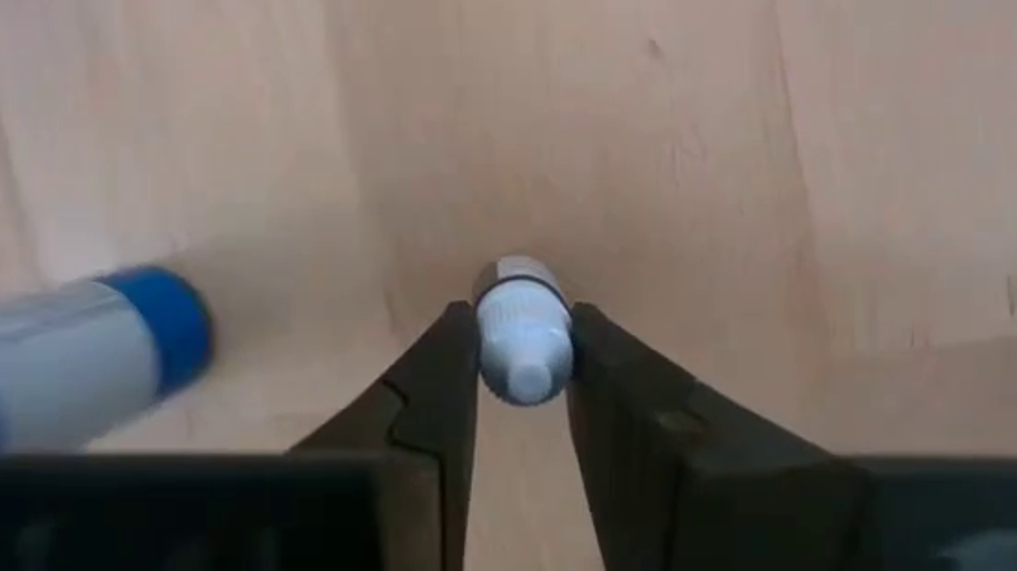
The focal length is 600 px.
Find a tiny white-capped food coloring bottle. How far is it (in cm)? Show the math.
Pixel: (522, 332)
Edge pixels: (480, 332), (572, 328)
Apparent span = √((572 − 480)² + (332 − 328)²) = 92 px
Physical span ≈ 1.5 cm
Depth = focal length × physical span / apparent span = 600 × 1.5 / 92 = 9.8 cm
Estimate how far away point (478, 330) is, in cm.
9.2
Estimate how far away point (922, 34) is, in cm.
11.5
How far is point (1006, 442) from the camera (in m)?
0.12
